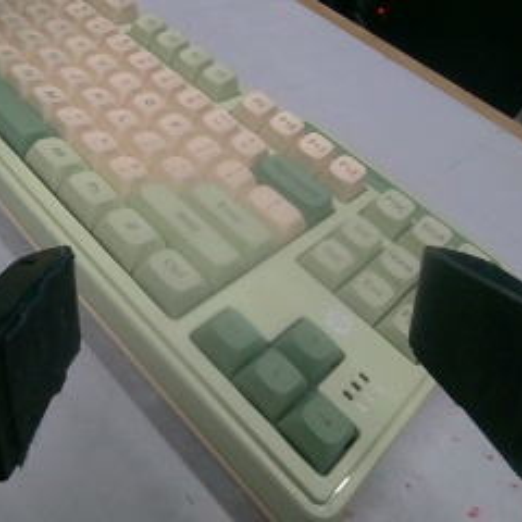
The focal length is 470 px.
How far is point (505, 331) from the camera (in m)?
0.075
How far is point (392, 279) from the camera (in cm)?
18.1
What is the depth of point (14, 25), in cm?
24.1
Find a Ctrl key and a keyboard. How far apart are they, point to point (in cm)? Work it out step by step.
Ctrl key: at (168, 277), depth ≈ 15.9 cm
Keyboard: at (249, 240), depth ≈ 17.8 cm
Gap across the image ≈ 3.1 cm
Depth gap = 17.8 − 15.9 = 1.9 cm
Total distance = √(gap across the image² + depth gap²) = √(3.1² + 1.9²) = 3.6 cm
